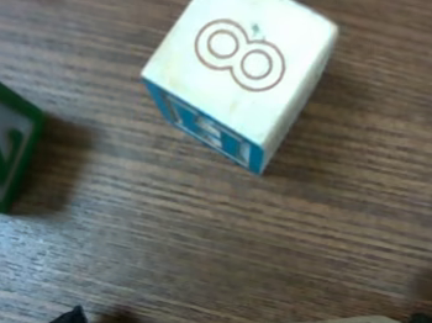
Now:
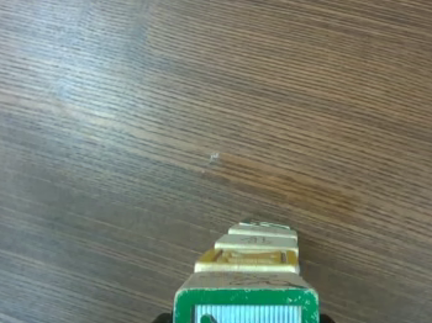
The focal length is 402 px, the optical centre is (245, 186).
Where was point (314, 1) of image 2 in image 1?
out of view
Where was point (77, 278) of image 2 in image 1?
out of view
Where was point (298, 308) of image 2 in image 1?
moved
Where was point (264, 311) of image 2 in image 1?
moved
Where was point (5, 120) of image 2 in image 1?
out of view
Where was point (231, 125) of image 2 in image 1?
out of view
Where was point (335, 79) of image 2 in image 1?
out of view
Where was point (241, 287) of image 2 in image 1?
moved
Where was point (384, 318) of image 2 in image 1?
out of view
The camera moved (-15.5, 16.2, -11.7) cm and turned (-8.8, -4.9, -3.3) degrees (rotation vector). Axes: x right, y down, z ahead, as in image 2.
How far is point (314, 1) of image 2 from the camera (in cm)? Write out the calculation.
In image 1: out of view, so can't triangulate
Depth by eye ≈ 23.4 cm
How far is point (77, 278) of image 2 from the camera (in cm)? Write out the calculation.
In image 1: out of view, so can't triangulate
Depth by eye ≈ 24.4 cm
